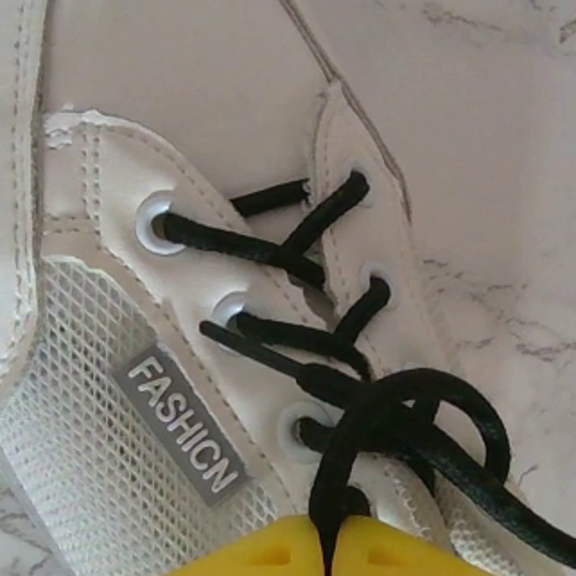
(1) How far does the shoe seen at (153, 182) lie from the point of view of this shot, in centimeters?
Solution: 11.0 centimeters
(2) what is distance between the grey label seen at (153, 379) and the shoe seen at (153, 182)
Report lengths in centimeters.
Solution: 3.1 centimeters
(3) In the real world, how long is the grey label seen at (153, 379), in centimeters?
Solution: 2.6 centimeters
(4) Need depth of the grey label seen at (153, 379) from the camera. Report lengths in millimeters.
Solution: 109 millimeters
